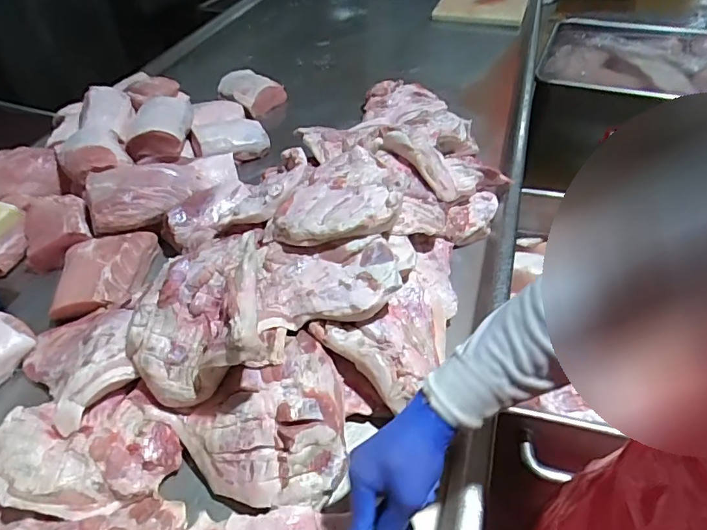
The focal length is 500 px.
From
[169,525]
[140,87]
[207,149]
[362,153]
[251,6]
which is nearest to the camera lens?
[169,525]

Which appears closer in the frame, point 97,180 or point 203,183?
point 97,180

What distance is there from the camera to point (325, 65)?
1533mm

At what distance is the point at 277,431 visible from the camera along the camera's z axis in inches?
22.05

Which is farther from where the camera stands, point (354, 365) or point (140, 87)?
point (140, 87)

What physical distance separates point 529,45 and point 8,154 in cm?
141.9

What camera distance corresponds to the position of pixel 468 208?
88.4cm

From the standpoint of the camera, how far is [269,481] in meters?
0.545

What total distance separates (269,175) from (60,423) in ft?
1.649

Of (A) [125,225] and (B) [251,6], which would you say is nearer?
(A) [125,225]

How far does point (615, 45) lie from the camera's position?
1.985 meters

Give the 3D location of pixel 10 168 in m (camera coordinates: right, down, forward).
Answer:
(-0.690, -0.193, 0.968)

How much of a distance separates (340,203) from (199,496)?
414mm

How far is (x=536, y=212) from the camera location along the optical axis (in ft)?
4.130

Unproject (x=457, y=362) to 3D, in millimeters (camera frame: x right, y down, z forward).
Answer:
(97, 92, 468)

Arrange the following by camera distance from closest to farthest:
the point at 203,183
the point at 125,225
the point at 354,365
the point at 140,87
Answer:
1. the point at 354,365
2. the point at 125,225
3. the point at 203,183
4. the point at 140,87

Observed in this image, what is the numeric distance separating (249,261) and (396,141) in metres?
0.378

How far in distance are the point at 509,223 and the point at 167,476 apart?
0.666 m

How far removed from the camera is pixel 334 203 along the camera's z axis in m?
0.696

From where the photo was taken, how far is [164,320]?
0.608 m

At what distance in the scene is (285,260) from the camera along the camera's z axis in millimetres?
687

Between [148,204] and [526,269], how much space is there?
0.877 metres

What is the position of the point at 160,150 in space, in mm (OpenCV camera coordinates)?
(-407, -241, 1027)
